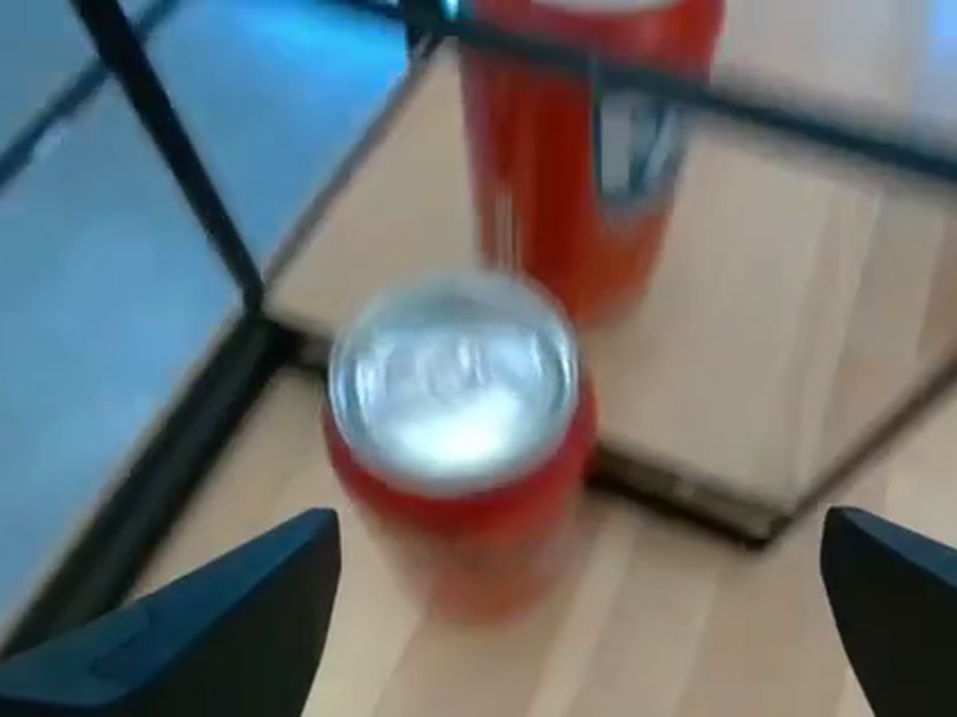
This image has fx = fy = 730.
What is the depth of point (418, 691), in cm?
24.6
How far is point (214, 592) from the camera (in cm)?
7.7
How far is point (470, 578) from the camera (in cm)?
19.1
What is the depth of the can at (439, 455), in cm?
16.1
